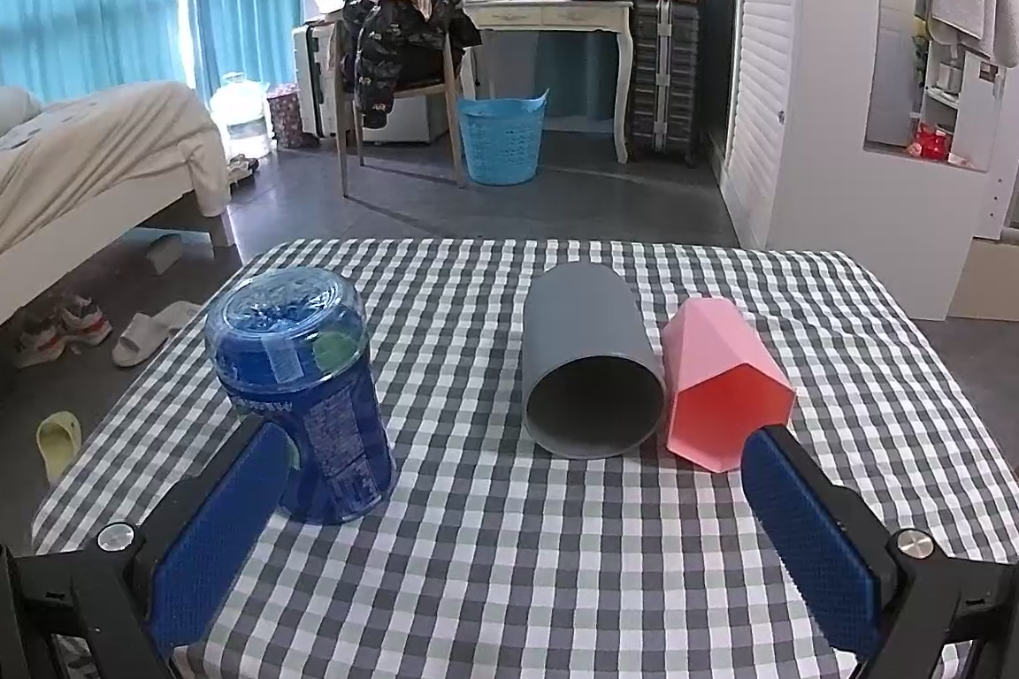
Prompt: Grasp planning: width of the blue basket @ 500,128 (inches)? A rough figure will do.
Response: 12

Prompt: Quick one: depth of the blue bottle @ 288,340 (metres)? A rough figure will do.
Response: 0.19

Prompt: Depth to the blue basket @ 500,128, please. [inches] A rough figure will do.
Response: 78

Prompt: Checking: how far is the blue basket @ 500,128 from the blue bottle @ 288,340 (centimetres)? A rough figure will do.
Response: 188

